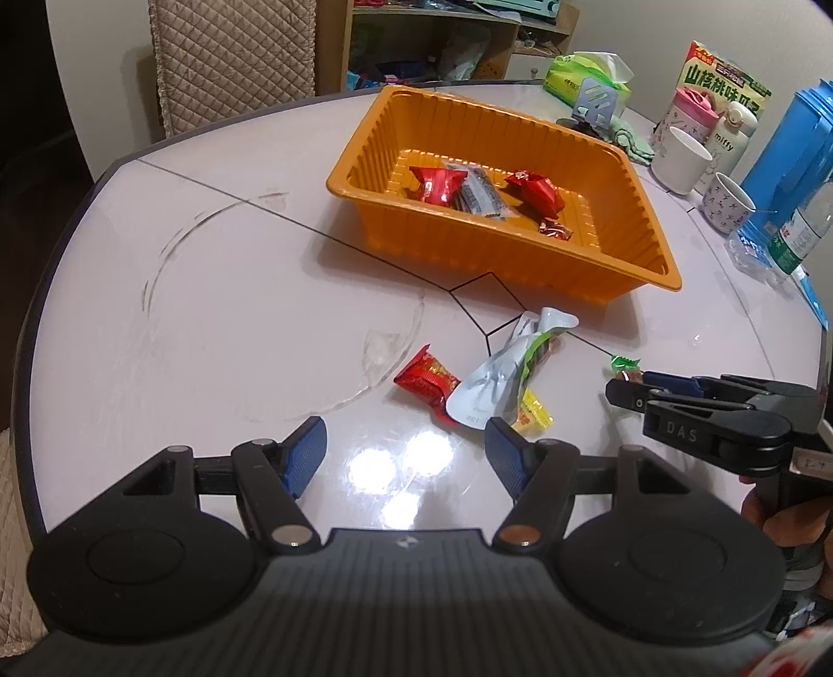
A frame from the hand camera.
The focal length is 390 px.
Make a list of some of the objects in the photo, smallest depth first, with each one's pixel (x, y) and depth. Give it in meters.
1. red snack packet: [424, 376]; 0.225 m
2. yellow candy packet: [533, 417]; 0.229 m
3. red snack packet: [439, 186]; 0.306 m
4. orange plastic basket: [618, 245]; 0.323 m
5. red snack packet: [550, 227]; 0.334 m
6. red snack packet: [537, 190]; 0.335 m
7. white cup: [680, 160]; 0.427 m
8. green tissue pack: [564, 79]; 0.563 m
9. quilted beige chair: [216, 60]; 0.712 m

